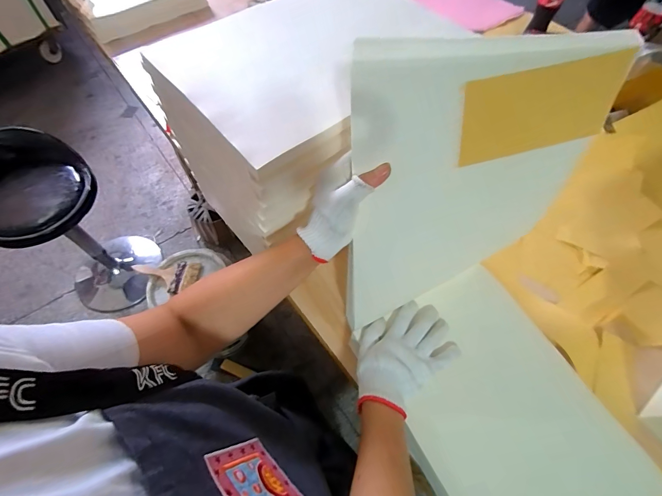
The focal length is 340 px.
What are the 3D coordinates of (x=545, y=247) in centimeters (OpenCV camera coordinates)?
(43.4, -0.1, 69.1)

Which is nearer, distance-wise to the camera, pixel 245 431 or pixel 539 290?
pixel 245 431

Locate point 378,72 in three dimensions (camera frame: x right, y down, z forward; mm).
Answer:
(42, -155, 301)

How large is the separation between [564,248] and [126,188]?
1894 mm

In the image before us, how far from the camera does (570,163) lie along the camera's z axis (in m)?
0.385

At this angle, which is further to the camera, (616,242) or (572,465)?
(616,242)

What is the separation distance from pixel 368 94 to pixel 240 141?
142mm

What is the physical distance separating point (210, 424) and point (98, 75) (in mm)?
2667

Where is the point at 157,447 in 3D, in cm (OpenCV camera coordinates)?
(-12.0, 13.8, 23.6)

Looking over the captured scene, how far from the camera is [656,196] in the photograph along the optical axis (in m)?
0.730

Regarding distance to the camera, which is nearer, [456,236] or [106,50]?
[456,236]

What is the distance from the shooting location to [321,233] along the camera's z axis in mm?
370

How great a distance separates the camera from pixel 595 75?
0.312 metres

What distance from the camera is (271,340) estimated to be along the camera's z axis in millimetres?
1414

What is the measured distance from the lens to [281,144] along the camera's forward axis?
0.353 metres

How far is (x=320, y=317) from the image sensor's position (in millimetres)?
636

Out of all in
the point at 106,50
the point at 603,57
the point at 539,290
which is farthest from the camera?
the point at 106,50

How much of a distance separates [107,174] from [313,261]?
1.869 m

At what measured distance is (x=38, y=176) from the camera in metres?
1.077

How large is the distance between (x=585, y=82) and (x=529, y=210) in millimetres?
160

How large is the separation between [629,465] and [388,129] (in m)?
0.529

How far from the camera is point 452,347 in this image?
0.517 metres

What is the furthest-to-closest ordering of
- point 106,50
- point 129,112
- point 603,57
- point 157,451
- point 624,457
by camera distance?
point 129,112 → point 106,50 → point 624,457 → point 603,57 → point 157,451
